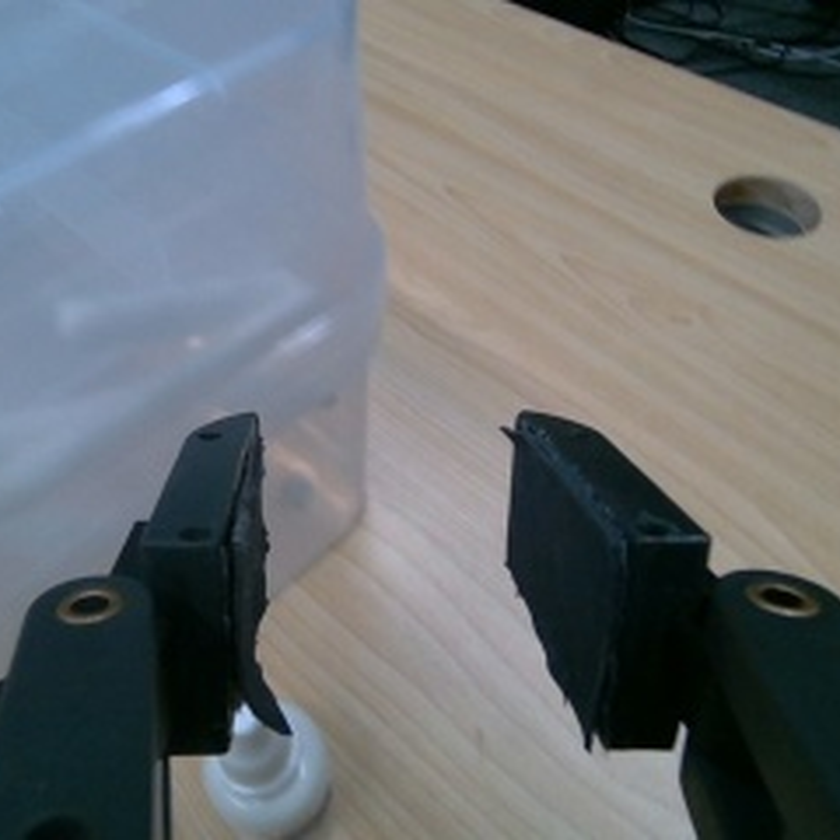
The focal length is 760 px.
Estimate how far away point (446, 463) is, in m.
0.291
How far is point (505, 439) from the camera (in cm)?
29.7
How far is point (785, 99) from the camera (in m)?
1.569
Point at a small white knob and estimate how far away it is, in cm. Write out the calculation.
Pixel: (267, 778)
Opposite edges: (204, 771), (327, 771)
Apparent span = 327 - 204 = 123 px
Real span: about 2.9 cm
Depth = focal length * real span / apparent span = 760 * 2.9 / 123 = 17.9 cm
